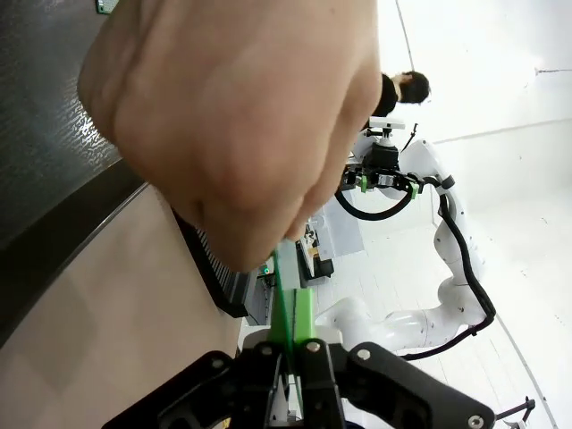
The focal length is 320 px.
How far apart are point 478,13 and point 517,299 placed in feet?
11.927

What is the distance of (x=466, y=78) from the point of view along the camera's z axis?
3.570 meters

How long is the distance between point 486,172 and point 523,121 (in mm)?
1006

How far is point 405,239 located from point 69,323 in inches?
180.79

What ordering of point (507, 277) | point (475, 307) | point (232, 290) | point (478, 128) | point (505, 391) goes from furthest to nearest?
1. point (478, 128)
2. point (507, 277)
3. point (505, 391)
4. point (475, 307)
5. point (232, 290)

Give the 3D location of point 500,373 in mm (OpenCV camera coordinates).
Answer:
(2040, 1460, 2354)

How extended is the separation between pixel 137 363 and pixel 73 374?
9.1cm

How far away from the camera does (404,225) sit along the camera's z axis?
4629 millimetres

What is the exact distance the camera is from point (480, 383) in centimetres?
235.3

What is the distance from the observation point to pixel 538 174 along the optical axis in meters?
4.129

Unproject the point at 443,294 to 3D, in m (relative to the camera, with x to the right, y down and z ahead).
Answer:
(0.443, 0.211, 0.823)

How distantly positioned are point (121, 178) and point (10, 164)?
16.0 centimetres

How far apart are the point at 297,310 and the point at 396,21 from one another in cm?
425.2

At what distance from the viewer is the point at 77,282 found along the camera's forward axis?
238 mm

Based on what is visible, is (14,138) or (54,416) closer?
(54,416)

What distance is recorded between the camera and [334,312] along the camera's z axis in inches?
34.22

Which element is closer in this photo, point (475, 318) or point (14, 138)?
point (14, 138)

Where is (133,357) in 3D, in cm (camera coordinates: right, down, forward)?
(-15.6, 14.1, 28.6)

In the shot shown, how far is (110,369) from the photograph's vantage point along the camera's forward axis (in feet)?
0.806

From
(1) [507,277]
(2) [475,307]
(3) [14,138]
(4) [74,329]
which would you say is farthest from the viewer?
(1) [507,277]

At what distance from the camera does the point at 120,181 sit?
335mm

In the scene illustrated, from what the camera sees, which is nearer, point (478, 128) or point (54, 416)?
point (54, 416)

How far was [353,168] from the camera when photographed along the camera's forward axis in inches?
25.64
